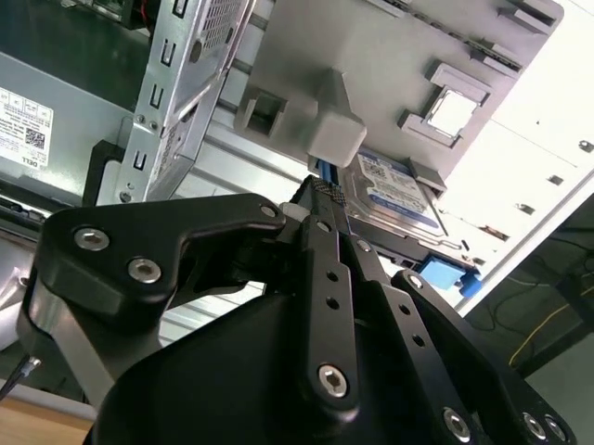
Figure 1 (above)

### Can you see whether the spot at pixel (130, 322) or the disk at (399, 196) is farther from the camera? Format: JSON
{"result": "disk at (399, 196)"}

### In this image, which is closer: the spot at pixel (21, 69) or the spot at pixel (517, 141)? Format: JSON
{"result": "spot at pixel (21, 69)"}

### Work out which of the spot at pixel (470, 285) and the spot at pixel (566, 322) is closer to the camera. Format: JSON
{"result": "spot at pixel (470, 285)"}

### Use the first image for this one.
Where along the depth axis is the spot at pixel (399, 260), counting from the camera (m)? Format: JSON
{"result_m": 0.247}

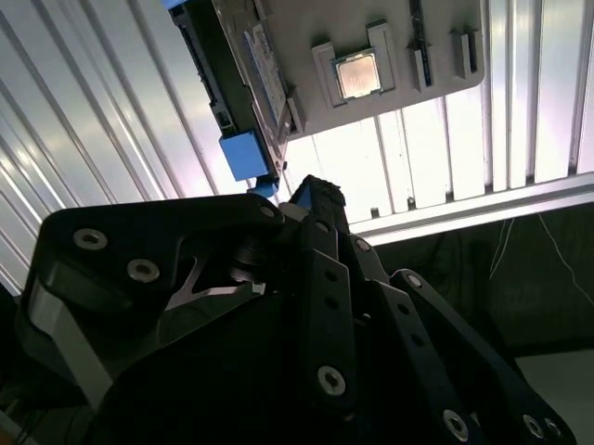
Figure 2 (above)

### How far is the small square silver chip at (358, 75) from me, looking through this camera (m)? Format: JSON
{"result_m": 0.312}

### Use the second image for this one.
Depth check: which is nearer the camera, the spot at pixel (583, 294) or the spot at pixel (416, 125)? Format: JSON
{"result": "spot at pixel (416, 125)"}

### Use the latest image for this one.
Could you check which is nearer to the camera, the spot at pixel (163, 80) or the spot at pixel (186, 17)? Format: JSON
{"result": "spot at pixel (186, 17)"}

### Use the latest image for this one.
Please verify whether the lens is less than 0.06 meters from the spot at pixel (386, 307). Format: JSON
{"result": false}

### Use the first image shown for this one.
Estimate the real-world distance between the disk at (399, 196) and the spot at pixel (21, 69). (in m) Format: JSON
{"result_m": 0.250}

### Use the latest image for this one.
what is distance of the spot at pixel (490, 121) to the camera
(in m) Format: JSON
{"result_m": 0.349}

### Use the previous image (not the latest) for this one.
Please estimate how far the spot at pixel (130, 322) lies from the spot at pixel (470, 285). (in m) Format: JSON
{"result_m": 0.232}

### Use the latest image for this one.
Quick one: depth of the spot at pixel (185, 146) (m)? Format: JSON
{"result_m": 0.377}

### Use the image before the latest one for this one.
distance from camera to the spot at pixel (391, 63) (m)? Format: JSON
{"result_m": 0.319}

